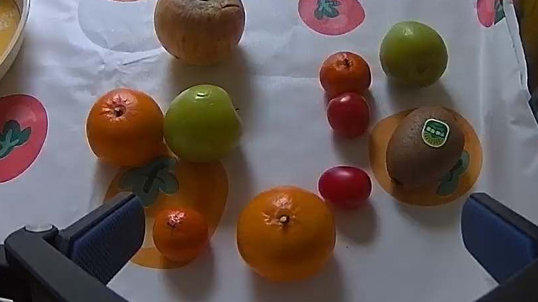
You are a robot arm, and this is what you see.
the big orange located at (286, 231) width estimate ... 0.059 metres
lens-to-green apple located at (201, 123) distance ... 0.325 metres
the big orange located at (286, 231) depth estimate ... 0.279 metres
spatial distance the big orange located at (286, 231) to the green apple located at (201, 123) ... 0.094 metres
